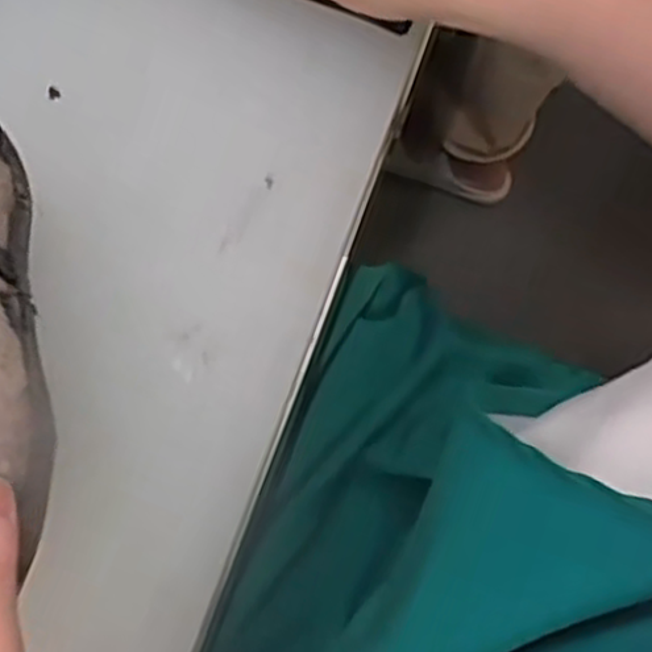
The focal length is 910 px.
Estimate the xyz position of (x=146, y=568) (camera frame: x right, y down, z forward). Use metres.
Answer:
(-0.084, 0.113, 0.411)

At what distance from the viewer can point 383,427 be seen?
0.503m

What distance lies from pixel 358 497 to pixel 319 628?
0.073 m

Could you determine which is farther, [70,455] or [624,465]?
[70,455]

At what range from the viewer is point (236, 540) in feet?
1.391

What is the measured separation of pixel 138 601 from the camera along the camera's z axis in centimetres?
40.7

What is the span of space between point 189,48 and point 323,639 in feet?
1.033

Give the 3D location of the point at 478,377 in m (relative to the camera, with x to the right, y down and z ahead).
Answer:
(0.087, 0.031, 0.531)

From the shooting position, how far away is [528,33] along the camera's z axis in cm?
44.2

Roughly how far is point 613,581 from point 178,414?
233 mm

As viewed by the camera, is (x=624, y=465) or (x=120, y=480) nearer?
(x=624, y=465)

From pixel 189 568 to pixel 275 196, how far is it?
0.621 feet

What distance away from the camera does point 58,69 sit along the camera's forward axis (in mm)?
467

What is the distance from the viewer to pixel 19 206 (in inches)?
15.31

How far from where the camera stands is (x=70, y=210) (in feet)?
1.431

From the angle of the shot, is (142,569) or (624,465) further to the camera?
(142,569)

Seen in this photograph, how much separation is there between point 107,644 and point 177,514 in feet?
0.217

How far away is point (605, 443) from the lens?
30.5cm

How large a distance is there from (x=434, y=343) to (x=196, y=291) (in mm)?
159

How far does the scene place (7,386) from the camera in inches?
12.51

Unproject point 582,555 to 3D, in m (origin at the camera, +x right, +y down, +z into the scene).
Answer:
(0.071, 0.064, 0.254)
